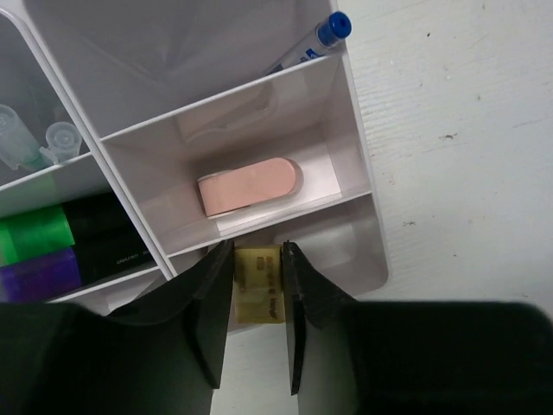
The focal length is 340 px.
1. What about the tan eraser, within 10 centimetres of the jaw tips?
yes
